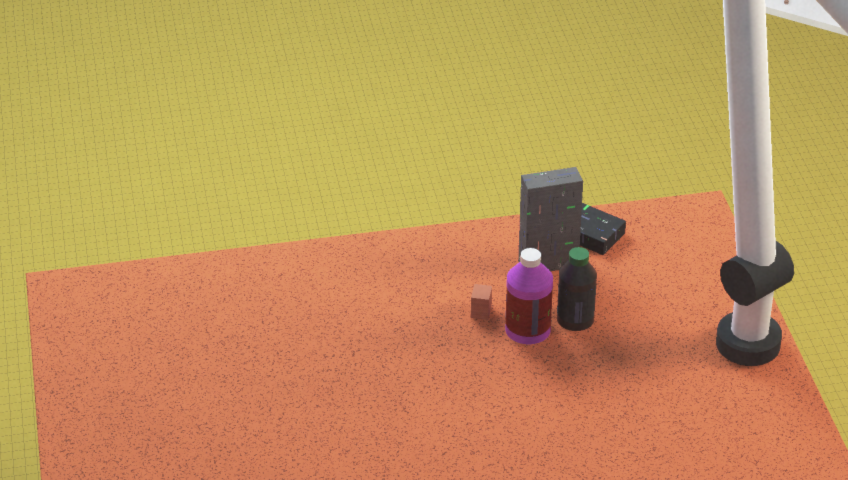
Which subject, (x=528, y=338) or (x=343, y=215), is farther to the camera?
(x=343, y=215)

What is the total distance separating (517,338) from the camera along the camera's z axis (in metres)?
3.30

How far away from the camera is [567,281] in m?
3.27

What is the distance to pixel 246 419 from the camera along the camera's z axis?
10.402 feet

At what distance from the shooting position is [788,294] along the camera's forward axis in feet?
14.39

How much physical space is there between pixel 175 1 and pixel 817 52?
5.024ft

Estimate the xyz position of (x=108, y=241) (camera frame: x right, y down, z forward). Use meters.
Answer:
(-0.656, 0.003, 4.519)

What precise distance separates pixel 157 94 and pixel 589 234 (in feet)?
5.70

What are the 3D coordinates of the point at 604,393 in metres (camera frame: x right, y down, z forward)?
(0.267, 0.227, 3.213)

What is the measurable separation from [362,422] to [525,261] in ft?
1.12

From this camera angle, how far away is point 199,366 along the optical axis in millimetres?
3260

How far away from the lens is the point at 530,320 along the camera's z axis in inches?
128.67

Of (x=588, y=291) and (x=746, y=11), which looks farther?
(x=588, y=291)

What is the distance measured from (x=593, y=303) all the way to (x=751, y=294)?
0.26 metres

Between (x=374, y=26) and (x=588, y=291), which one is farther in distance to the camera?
(x=374, y=26)

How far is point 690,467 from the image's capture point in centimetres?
309.3

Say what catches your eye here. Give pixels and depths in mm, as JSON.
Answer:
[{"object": "box", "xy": [551, 215], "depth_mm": 3361}]

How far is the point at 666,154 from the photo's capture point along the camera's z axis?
15.599ft
